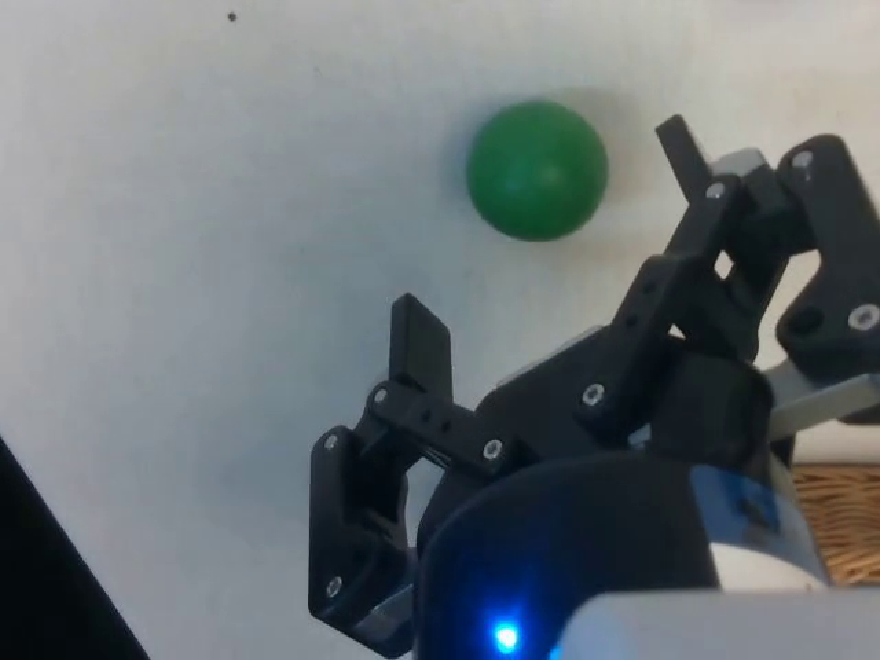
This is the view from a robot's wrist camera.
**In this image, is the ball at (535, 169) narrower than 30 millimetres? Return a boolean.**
false

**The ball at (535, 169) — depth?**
9.6 inches

